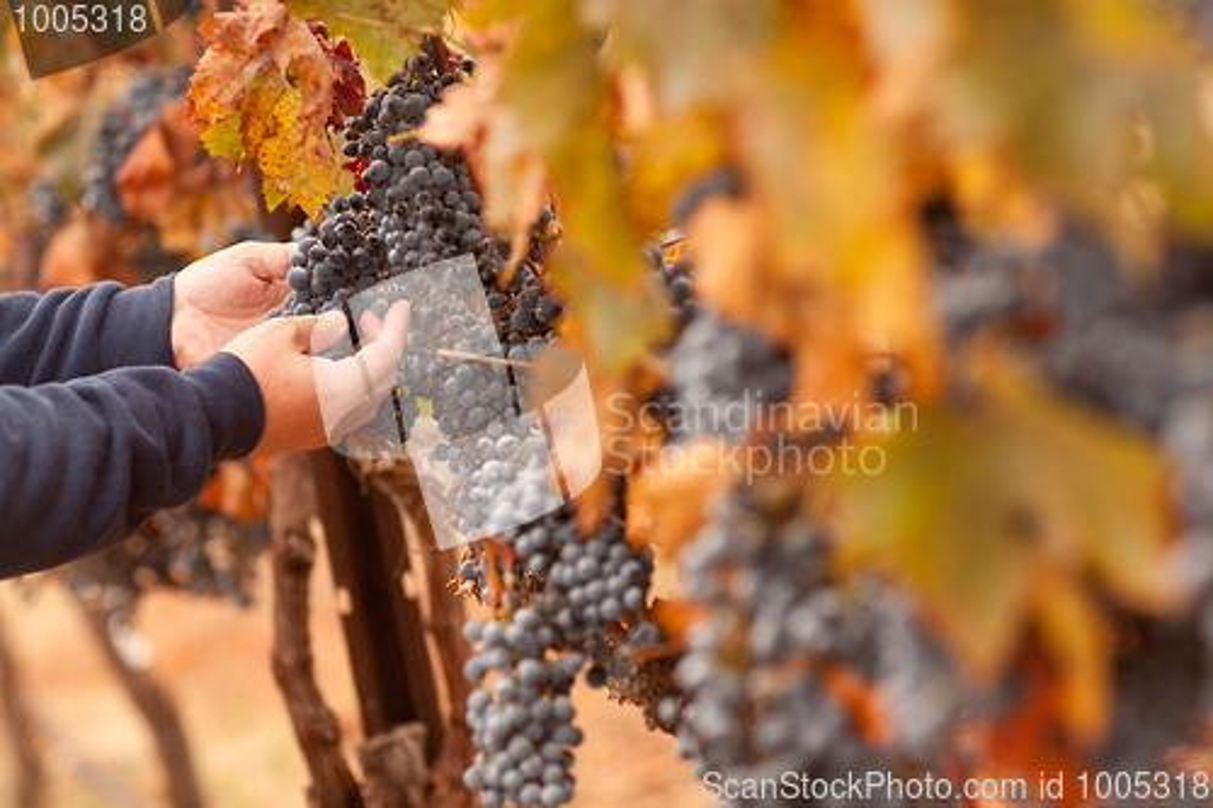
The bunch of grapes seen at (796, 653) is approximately 10.1 cm in width.
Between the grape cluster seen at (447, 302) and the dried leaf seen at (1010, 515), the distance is 40.5 cm.
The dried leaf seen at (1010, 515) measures 11.5 cm across.
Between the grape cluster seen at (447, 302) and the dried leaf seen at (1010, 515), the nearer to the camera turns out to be the dried leaf.
